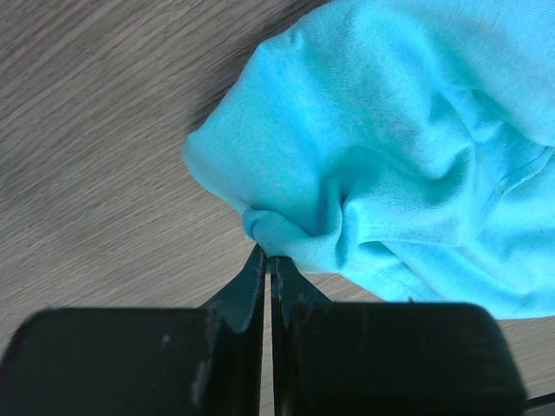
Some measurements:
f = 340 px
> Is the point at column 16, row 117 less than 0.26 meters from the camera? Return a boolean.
true
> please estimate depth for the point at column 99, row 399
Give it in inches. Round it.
approx. 1 inch
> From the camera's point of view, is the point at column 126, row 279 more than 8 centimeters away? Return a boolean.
true
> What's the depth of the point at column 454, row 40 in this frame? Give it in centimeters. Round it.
approx. 12 centimeters
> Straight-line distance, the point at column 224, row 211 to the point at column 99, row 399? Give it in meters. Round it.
approx. 0.15 meters
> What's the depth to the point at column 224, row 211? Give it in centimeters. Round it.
approx. 18 centimeters
